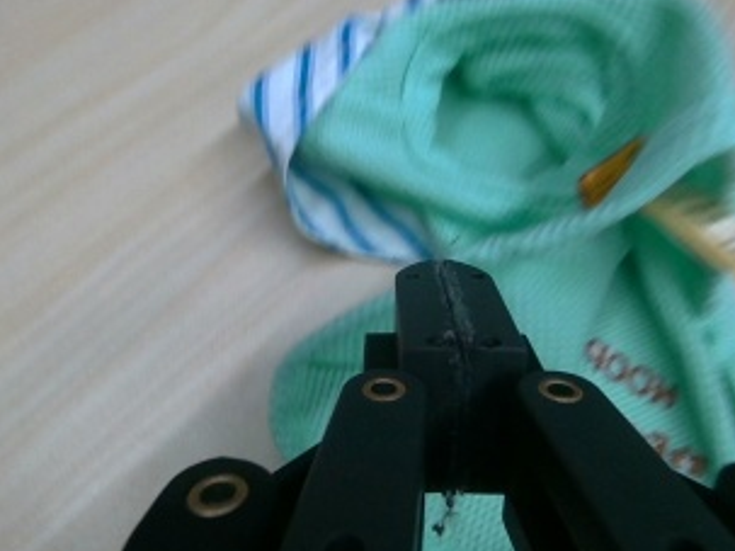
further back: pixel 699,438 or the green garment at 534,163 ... The green garment at 534,163.
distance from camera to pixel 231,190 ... 182 mm.
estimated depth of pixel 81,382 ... 156 mm.
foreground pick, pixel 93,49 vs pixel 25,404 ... Pixel 25,404.
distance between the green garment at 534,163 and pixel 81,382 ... 160 mm.
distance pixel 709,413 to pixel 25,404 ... 197 mm.
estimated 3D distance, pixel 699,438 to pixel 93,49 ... 249 mm.
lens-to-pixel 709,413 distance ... 149 mm.
